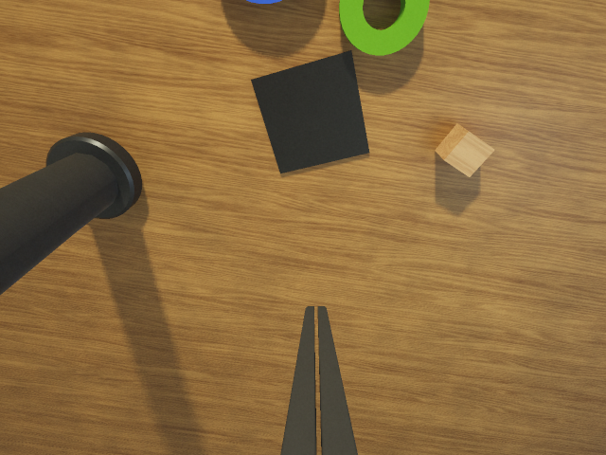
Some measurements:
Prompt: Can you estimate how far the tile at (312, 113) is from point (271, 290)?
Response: About 222mm, straight-line.

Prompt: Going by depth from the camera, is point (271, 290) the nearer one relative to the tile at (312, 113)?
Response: No.

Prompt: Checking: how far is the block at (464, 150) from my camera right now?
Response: Maybe 296mm.

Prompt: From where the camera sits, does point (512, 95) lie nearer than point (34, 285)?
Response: Yes.

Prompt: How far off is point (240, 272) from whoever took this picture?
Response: Around 416mm.

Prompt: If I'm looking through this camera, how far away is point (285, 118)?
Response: Roughly 319mm from the viewpoint.

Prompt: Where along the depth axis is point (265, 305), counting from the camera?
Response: It's about 440mm away.

